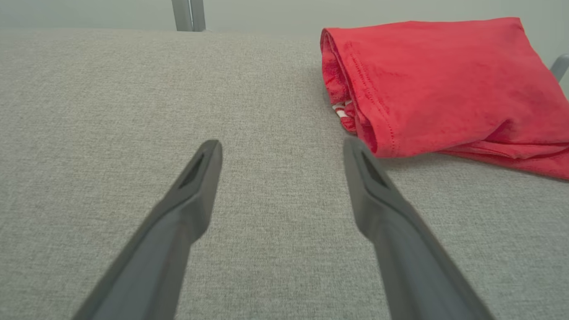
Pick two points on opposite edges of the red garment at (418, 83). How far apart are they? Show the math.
Physical size: about 20.4 cm
Endpoints: (322, 72), (567, 102)
Size in pixels = sqrt((567 - 322)^2 + (102 - 72)^2) = 247 px
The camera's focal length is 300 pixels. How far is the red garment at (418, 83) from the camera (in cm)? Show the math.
Distance = focal length * physical size / size in pixels = 300 * 20.4 / 247 = 24.8 cm
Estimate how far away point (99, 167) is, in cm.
22.5
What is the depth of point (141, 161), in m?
0.23
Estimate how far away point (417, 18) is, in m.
0.69
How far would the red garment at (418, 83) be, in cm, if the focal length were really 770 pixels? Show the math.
Distance = focal length * physical size / size in pixels = 770 * 20.4 / 247 = 63.6 cm
